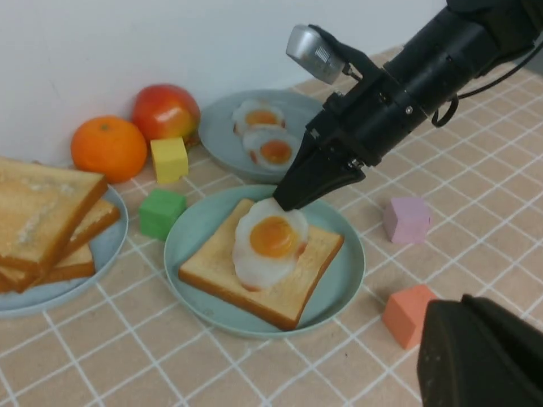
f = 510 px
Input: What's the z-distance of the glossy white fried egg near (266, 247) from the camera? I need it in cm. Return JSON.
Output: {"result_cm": 45.2}
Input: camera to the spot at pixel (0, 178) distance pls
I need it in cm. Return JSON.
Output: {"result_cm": 47.5}
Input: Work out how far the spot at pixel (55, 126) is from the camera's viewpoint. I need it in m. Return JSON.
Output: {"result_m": 0.559}
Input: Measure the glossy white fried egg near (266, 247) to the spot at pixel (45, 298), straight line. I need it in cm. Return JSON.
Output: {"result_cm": 19.7}
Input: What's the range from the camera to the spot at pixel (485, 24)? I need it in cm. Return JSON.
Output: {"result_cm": 37.5}
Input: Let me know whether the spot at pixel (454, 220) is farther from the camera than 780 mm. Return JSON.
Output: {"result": false}
